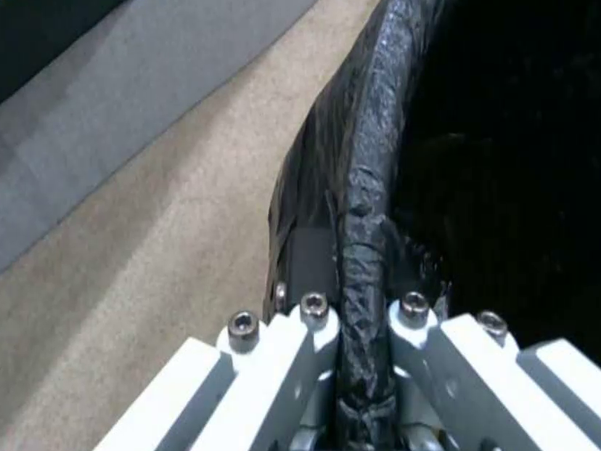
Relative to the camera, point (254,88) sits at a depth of 63.5 centimeters.
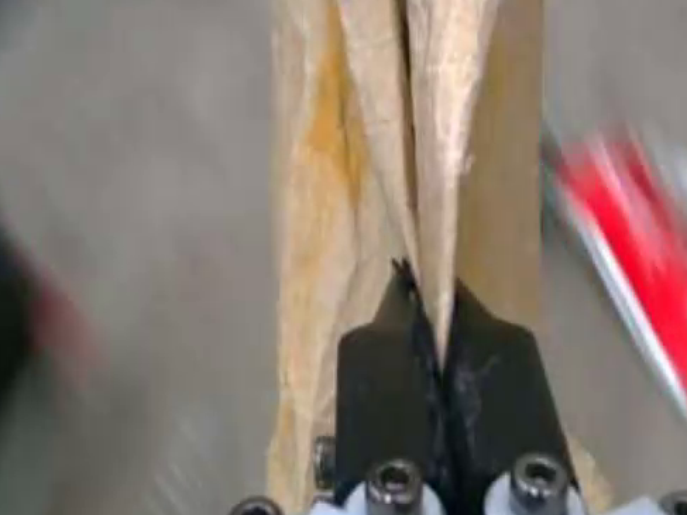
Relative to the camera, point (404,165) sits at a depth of 14.0 centimeters.
